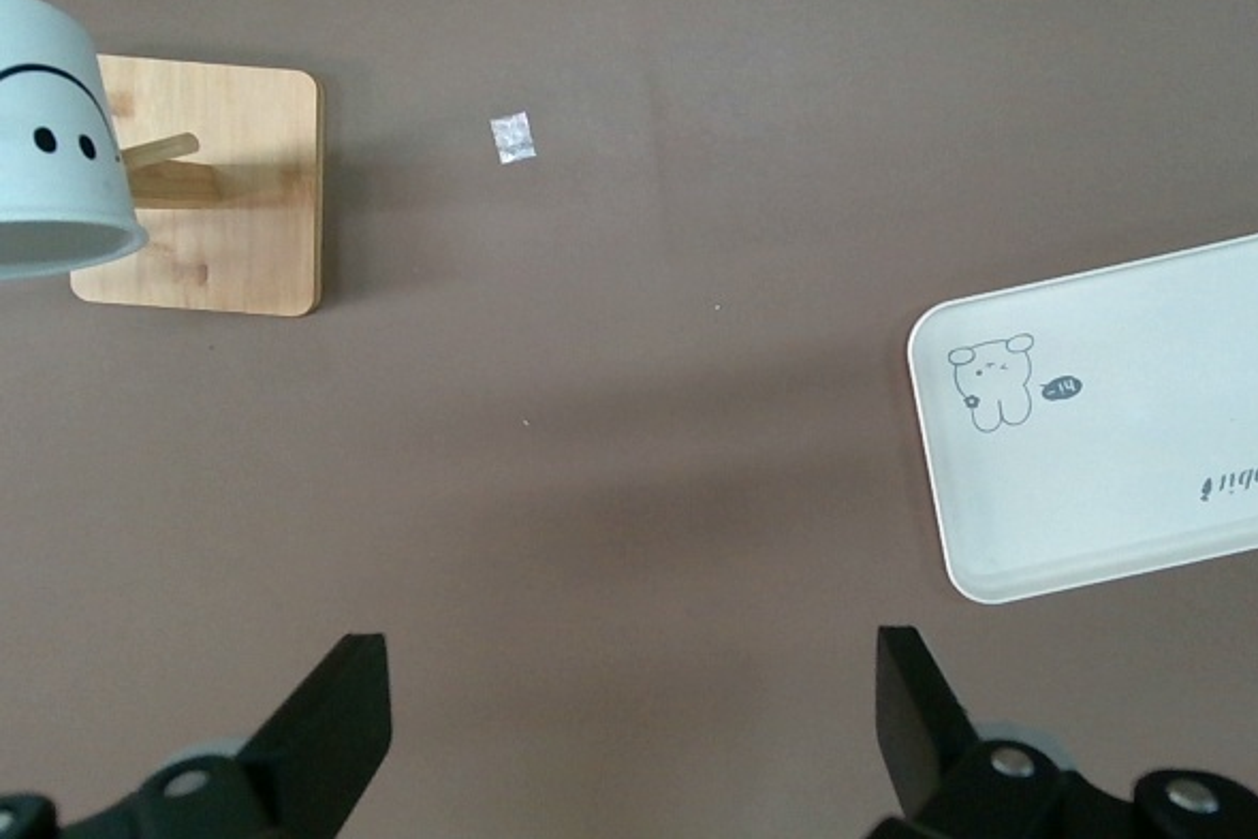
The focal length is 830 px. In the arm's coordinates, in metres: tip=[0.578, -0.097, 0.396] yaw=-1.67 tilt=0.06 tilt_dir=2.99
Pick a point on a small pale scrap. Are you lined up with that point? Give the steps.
Small pale scrap: pixel (509, 129)
Where the gripper would land: (677, 337)
Offset right in the image ≈ -0.108 m
Offset up in the image ≈ 0.141 m
Image right, in the arm's axes = (cos(yaw), sin(yaw)) = (cos(-1.67), sin(-1.67)) = (-0.099, -0.995)
Image up, in the arm's axes = (-sin(yaw), cos(yaw)) = (0.995, -0.099)
Move = offset right · image right + offset up · image up = -0.108 · (-0.099, -0.995) + 0.141 · (0.995, -0.099) = (0.151, 0.094) m
New position = tip + move = (0.578, -0.097) + (0.151, 0.094) = (0.729, -0.003) m
Length of the move = √(0.151² + 0.094²) = 0.178 m
Lined up (within 0.02 m)? 0.178 ≥ 0.02, so no
